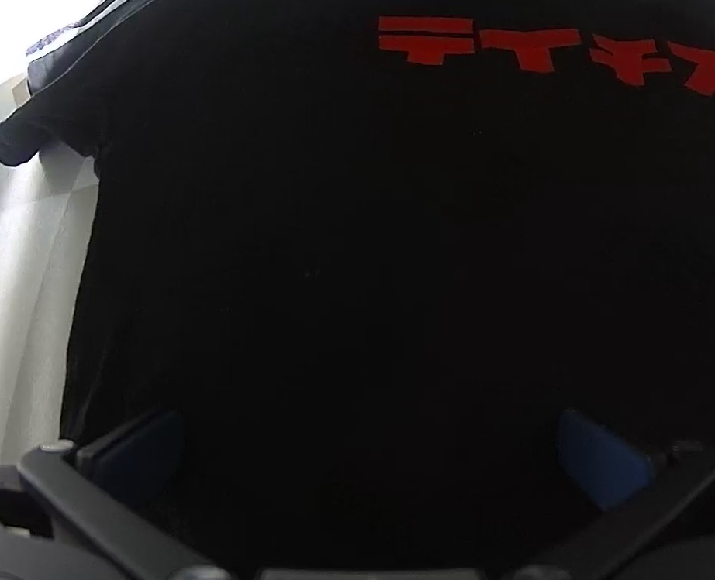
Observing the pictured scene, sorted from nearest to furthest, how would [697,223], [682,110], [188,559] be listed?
[188,559] → [697,223] → [682,110]

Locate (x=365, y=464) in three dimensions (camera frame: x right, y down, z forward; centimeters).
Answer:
(0.2, 4.7, 14.9)

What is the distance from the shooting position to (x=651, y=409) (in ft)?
0.501

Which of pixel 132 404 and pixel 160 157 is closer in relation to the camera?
pixel 132 404

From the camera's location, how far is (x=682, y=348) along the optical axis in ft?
0.529

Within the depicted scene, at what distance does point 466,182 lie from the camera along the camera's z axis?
0.191 m

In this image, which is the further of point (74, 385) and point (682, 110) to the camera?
point (682, 110)

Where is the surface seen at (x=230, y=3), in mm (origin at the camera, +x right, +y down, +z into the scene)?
(-58, -128, 232)

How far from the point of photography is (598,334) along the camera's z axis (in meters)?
0.164

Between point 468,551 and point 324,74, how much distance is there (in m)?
0.173

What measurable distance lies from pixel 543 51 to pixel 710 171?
0.288 feet

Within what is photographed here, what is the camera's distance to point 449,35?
8.99 inches

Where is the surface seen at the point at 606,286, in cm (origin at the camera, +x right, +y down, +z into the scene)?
(7.9, -0.1, 17.1)

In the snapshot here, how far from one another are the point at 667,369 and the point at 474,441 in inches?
2.59

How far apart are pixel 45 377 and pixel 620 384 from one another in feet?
0.635

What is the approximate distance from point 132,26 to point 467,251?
17.8 cm

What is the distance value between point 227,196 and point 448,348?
0.086 meters

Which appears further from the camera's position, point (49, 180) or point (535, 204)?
point (49, 180)

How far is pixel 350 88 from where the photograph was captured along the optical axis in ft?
0.685

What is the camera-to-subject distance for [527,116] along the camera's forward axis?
0.676ft

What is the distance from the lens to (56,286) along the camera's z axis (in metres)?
0.202

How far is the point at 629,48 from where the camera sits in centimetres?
22.6

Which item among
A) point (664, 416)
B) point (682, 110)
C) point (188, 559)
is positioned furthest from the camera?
point (682, 110)
